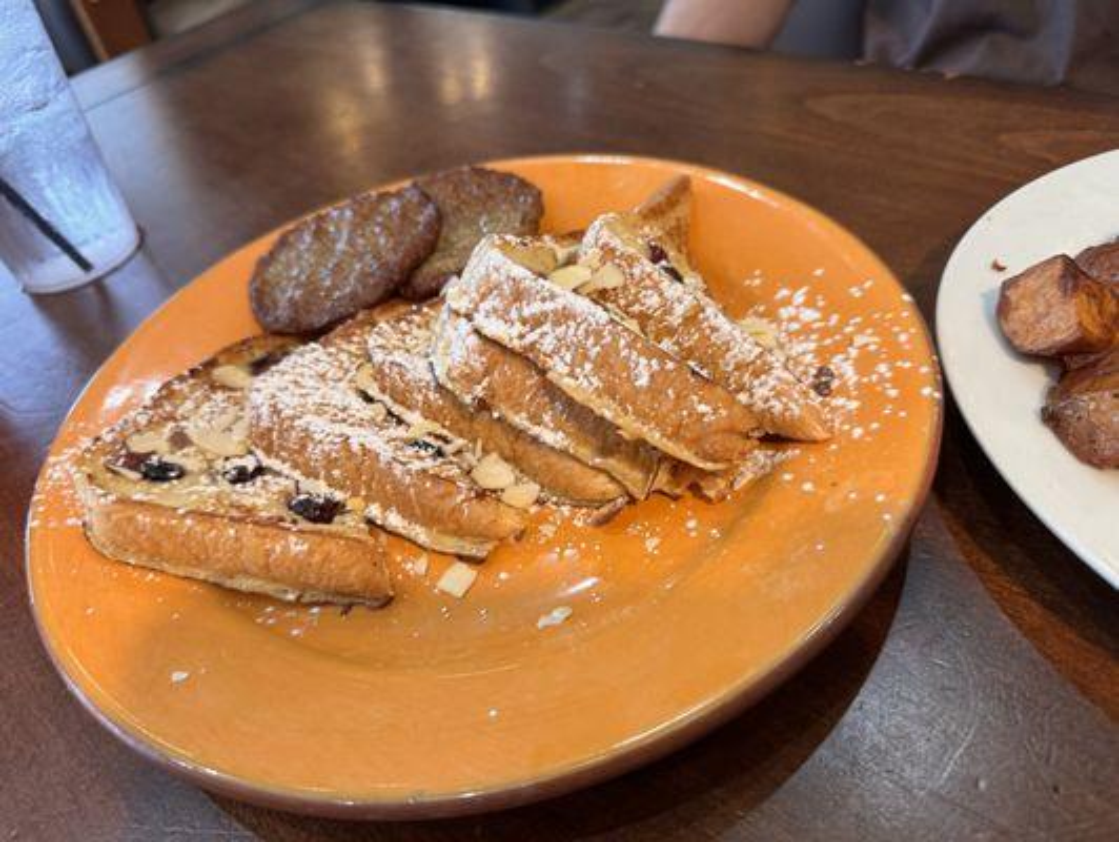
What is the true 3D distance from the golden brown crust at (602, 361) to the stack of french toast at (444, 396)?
~6.2 cm
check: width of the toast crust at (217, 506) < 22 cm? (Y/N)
Y
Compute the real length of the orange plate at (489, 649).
~26.1 cm
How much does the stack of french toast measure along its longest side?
~23.7 cm
